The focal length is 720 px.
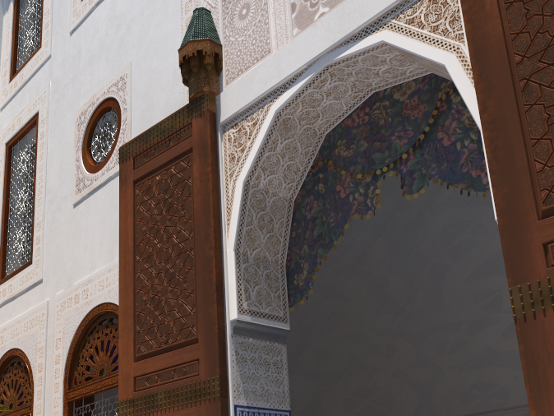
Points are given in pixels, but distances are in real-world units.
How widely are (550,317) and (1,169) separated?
12.5ft

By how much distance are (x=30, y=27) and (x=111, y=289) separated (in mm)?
2377

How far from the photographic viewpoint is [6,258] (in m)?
4.28

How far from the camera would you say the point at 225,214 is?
107 inches

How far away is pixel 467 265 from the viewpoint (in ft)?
15.1

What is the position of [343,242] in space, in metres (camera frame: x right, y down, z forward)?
(0.50, 0.27, 5.43)

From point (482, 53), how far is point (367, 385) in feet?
11.0

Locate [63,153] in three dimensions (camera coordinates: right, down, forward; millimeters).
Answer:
(-1159, -294, 3931)

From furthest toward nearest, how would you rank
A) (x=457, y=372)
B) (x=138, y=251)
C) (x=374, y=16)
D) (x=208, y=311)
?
(x=457, y=372)
(x=138, y=251)
(x=208, y=311)
(x=374, y=16)

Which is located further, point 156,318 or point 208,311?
point 156,318

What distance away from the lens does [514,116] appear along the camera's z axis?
6.03 ft

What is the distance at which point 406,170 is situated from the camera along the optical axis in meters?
2.50

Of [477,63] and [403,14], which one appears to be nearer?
[477,63]

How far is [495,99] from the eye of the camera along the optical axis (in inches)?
74.5

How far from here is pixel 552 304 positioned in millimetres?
1621

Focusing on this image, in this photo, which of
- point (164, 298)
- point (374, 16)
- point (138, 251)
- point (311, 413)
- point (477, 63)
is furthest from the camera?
point (311, 413)

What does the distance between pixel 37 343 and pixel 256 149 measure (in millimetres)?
1767

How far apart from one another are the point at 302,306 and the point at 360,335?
653 mm

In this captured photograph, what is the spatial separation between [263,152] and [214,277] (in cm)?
49

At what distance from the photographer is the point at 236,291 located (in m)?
2.55

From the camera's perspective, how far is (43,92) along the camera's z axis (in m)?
4.32

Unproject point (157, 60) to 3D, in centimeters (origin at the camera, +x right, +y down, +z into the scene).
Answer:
(-55, -67, 339)

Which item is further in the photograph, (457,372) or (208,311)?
(457,372)
